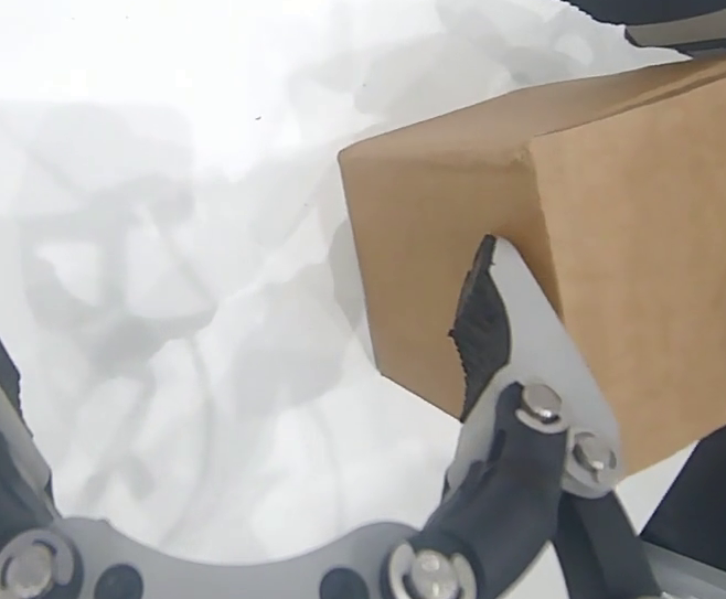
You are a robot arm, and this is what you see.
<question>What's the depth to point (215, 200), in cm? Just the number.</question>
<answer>15.8</answer>
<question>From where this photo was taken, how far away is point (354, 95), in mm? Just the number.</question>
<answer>174</answer>
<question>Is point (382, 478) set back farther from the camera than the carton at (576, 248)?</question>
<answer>yes</answer>
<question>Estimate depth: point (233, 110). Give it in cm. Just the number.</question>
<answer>15.4</answer>
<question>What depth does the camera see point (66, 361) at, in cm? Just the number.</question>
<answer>14.6</answer>
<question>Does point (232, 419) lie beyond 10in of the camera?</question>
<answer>no</answer>
